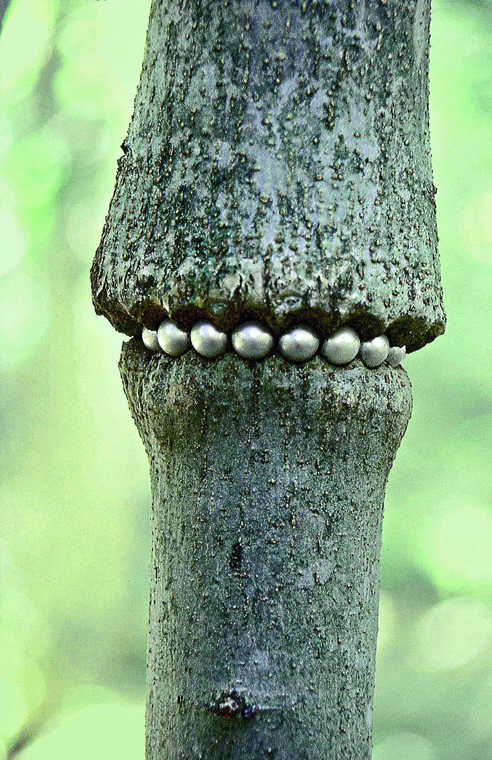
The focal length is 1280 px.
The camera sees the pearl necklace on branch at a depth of 30 cm.
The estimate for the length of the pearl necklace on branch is 6 cm.
